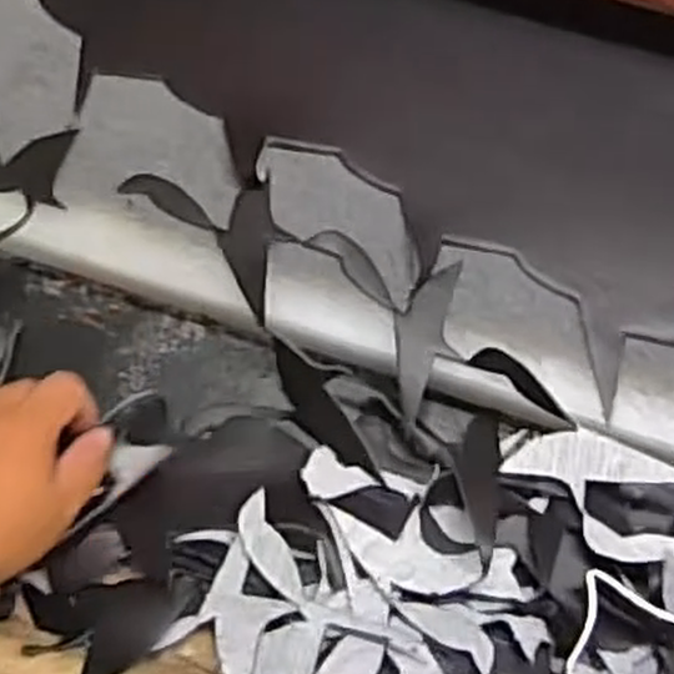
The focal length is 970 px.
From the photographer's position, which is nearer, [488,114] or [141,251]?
[141,251]

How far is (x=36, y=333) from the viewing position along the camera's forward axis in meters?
0.59

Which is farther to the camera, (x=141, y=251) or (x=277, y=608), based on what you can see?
(x=141, y=251)

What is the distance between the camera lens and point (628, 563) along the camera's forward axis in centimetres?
49.3

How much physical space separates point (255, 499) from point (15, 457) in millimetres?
117

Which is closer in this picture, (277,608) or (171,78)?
(277,608)

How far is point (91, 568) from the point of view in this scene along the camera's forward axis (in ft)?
1.71

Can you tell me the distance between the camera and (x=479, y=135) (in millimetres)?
676

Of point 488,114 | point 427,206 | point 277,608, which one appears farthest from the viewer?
point 488,114

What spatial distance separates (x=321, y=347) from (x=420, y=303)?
61 mm

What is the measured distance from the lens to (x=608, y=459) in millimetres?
513

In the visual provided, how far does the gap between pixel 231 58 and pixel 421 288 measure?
0.20m

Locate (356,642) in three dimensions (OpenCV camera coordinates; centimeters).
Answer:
(1.0, 15.2, 48.3)

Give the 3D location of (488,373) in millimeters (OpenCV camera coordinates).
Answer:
(85, 21, 532)

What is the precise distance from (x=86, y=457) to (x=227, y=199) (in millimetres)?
167

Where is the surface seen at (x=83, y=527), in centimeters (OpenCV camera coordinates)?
(-12.7, 9.7, 51.1)

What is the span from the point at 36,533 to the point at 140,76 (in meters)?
0.29

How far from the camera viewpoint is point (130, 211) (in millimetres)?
584

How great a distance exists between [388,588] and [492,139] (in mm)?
334

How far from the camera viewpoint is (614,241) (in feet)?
2.19

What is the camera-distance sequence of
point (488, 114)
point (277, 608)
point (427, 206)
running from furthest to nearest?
point (488, 114) > point (427, 206) > point (277, 608)

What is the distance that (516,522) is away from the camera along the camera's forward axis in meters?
0.52

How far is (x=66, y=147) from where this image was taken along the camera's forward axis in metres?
0.60
